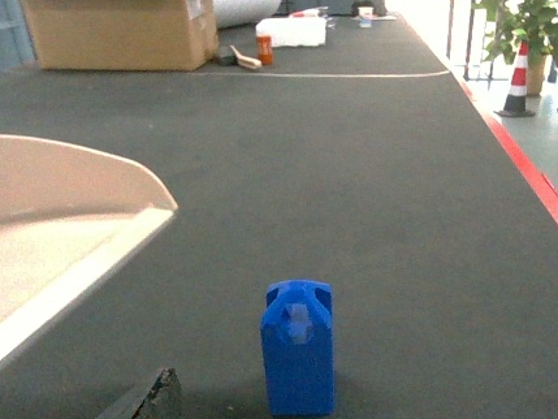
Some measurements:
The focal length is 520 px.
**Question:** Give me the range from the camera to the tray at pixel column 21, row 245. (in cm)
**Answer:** 37 cm

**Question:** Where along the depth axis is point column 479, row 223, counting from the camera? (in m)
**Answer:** 0.62 m

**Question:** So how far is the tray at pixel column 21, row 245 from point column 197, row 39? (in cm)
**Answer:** 131 cm

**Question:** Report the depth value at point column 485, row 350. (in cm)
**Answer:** 41 cm

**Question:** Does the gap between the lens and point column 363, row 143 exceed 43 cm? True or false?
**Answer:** True

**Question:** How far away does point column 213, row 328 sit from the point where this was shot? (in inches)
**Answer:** 18 in

